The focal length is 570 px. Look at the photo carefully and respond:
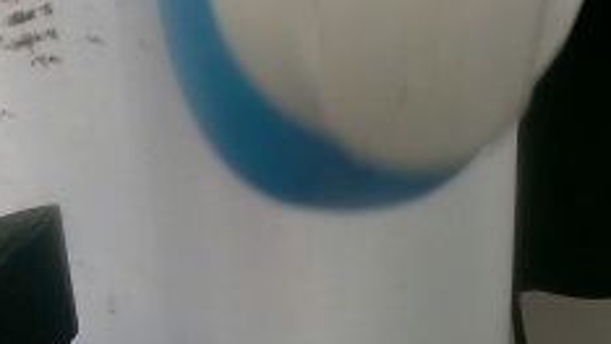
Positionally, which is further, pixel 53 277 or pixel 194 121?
pixel 194 121

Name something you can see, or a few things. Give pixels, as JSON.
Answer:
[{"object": "cap", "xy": [392, 27]}]

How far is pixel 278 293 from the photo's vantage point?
1.016 ft

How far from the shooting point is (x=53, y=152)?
28.9 cm

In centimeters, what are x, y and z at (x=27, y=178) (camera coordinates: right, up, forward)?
(-14.5, -0.4, 29.2)

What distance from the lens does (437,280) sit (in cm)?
31.0

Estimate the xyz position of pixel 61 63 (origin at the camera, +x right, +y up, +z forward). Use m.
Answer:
(-0.120, 0.053, 0.278)

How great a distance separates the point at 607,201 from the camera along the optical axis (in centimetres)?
41.6

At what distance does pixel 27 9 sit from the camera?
0.892 feet

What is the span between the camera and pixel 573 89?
419 millimetres

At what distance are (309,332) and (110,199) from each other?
0.131m

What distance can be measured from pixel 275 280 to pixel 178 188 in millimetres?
72

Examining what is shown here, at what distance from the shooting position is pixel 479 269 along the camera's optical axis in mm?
308

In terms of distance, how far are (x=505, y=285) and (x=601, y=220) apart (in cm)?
15.6

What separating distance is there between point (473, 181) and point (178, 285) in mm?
168

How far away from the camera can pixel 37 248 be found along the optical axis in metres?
0.083

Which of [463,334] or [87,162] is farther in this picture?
[463,334]

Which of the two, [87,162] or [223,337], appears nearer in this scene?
[87,162]
